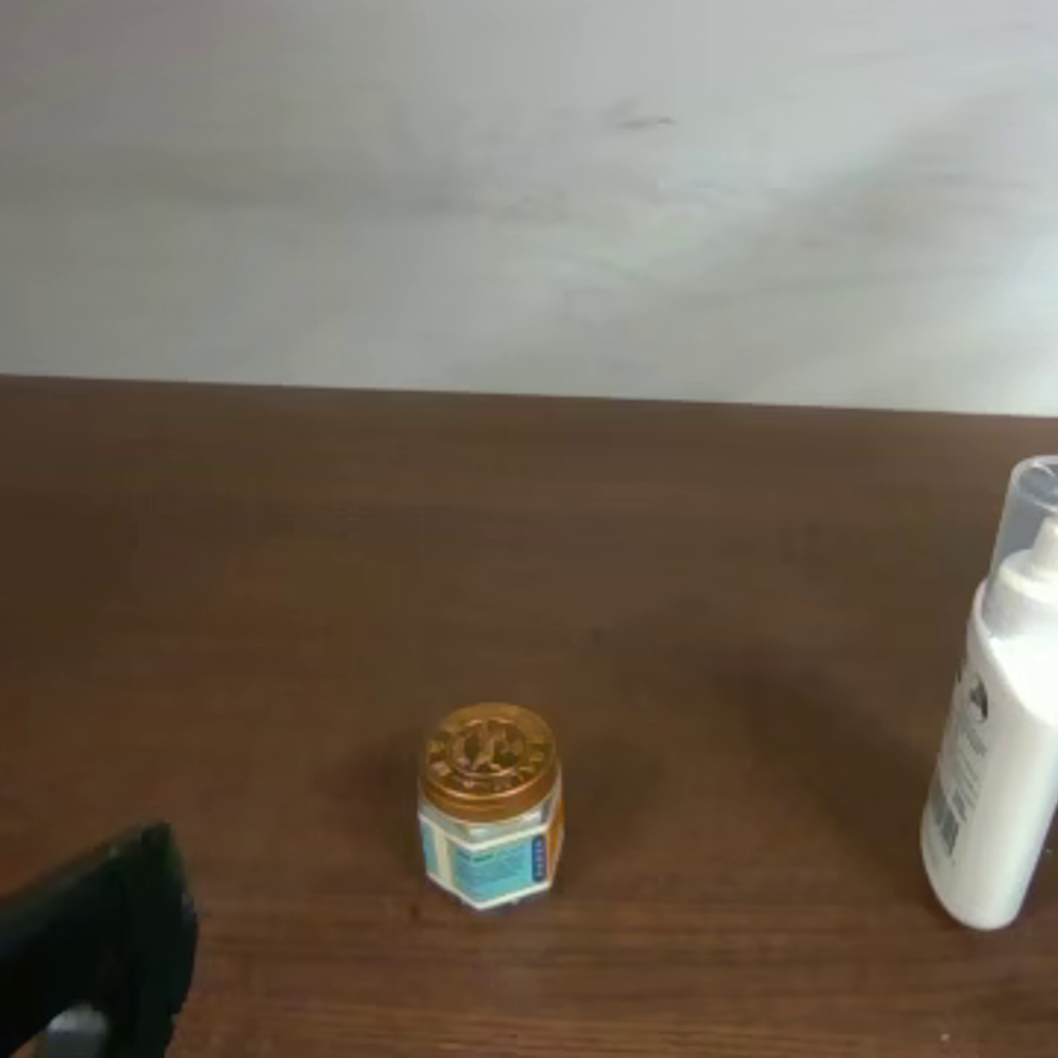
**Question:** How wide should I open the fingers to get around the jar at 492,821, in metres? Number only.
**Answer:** 0.040

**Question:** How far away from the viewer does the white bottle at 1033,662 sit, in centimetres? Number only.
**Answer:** 23.9

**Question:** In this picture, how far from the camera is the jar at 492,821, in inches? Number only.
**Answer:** 10.5

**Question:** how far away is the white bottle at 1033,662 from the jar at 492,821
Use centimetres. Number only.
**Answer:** 15.1

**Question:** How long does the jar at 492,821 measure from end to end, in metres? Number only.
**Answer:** 0.059

